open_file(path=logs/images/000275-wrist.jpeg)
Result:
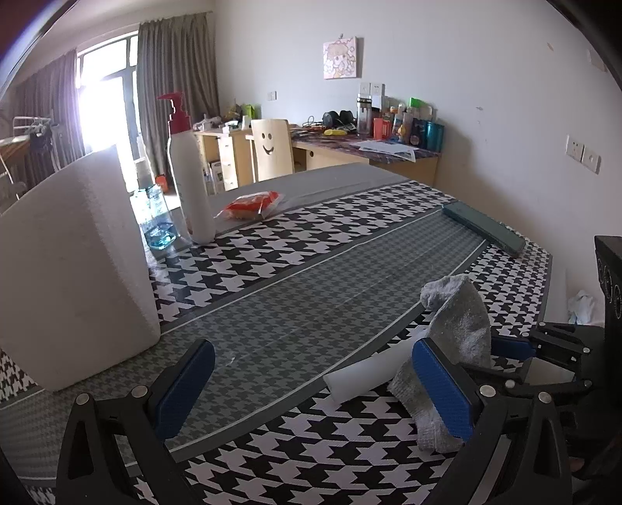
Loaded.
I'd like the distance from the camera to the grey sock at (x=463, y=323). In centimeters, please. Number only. 15.7
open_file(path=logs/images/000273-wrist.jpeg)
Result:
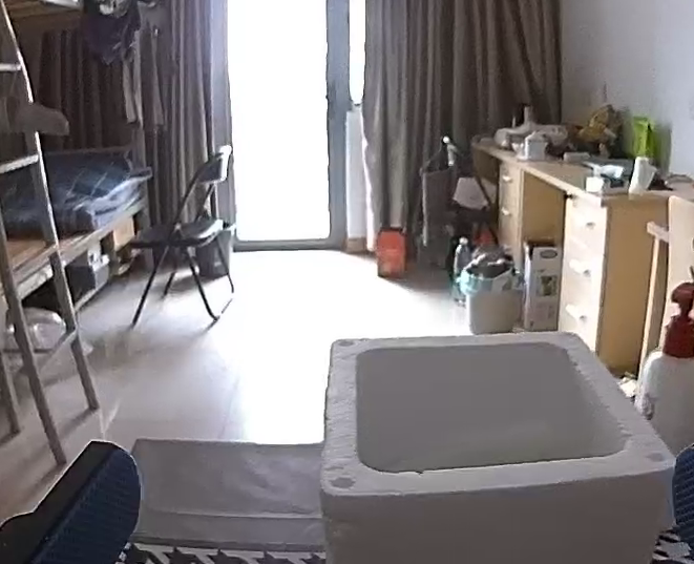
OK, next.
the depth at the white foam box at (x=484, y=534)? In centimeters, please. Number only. 27.9
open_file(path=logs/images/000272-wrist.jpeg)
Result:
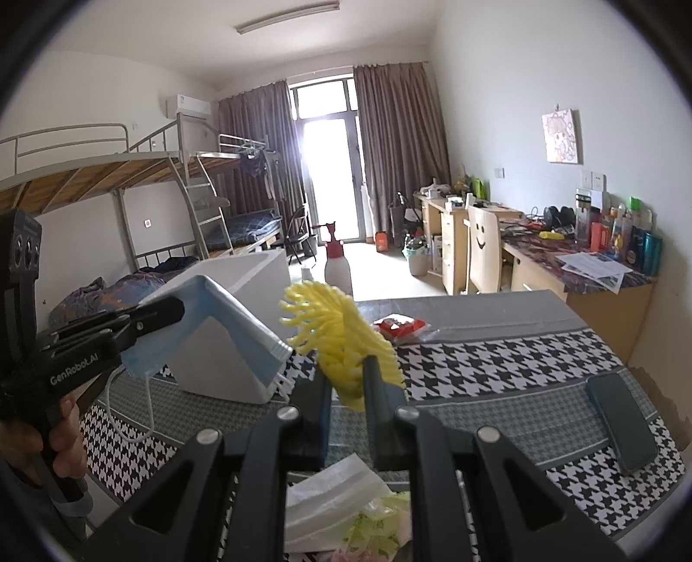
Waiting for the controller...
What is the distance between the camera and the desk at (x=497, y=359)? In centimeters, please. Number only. 33.7
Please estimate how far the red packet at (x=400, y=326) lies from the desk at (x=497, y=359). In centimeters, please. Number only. 16.4
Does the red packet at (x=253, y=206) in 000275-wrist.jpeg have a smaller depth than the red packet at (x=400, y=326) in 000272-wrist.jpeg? Yes
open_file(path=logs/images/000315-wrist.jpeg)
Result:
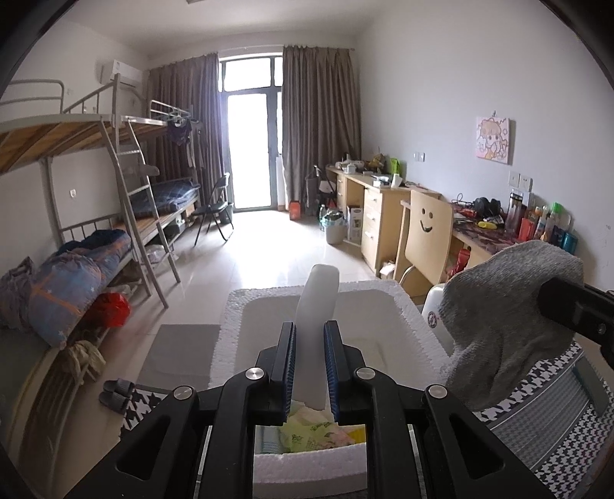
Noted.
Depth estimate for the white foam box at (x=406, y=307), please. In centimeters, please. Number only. 20.2
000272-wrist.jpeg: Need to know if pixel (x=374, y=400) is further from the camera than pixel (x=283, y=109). No
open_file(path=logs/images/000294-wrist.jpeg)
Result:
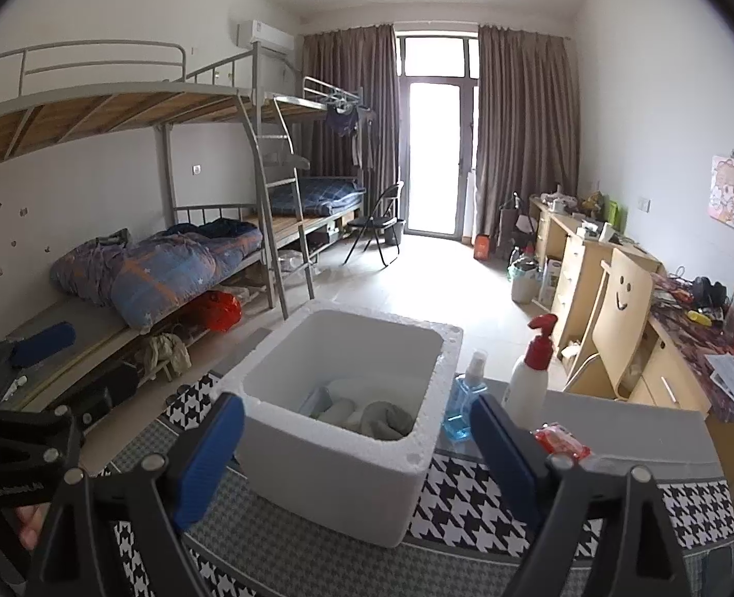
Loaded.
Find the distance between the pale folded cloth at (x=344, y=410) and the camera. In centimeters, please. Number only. 33.7
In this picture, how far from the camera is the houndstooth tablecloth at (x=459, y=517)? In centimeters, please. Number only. 26.5
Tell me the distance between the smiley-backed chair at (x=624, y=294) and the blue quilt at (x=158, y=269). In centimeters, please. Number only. 179.1
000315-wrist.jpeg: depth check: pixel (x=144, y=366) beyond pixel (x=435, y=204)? No
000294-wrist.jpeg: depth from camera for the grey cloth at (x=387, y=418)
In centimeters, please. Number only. 31.2
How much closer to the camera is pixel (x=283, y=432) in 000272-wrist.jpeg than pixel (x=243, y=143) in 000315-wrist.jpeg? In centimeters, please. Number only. 308.6
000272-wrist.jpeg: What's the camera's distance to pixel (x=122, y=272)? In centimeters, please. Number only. 188.2
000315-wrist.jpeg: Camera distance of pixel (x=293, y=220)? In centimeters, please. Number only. 321.8
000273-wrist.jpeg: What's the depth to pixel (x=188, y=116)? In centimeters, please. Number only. 360.3
